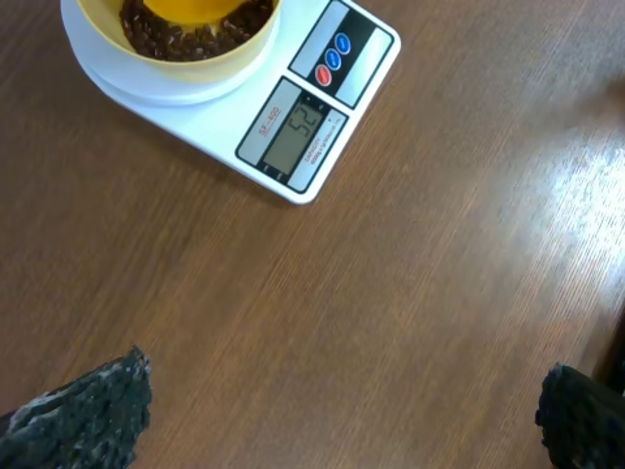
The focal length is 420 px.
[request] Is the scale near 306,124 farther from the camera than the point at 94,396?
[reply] Yes
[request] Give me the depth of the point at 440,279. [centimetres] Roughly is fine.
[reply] 31 cm
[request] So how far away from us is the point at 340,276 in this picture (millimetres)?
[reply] 308 mm
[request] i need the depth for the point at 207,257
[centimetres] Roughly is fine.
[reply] 31 cm
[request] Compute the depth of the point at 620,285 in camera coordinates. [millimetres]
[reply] 307 mm
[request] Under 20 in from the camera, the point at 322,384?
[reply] Yes
